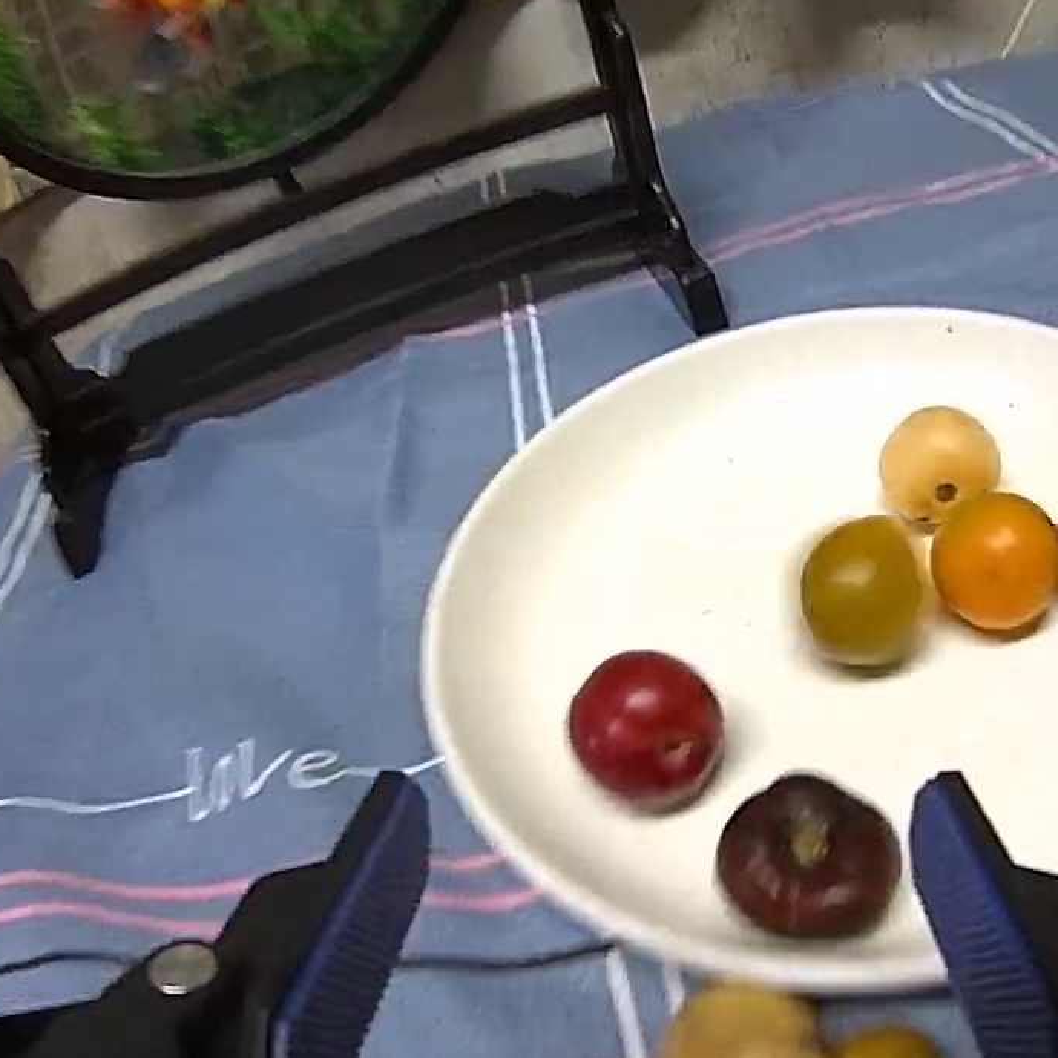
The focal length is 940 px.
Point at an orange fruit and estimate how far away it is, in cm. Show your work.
Pixel: (992, 555)
Endpoints: (995, 492), (995, 630)
Apparent size = 630 - 492 = 138 px
Physical size ≈ 3.8 cm
Depth = focal length * physical size / apparent size = 940 * 3.8 / 138 = 25.9 cm
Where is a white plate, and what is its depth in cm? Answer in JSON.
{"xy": [661, 520], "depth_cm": 32.2}
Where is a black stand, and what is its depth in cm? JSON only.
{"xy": [91, 416], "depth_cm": 44.2}
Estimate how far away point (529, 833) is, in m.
0.219
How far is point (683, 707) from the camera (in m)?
0.226
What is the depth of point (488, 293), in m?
0.507
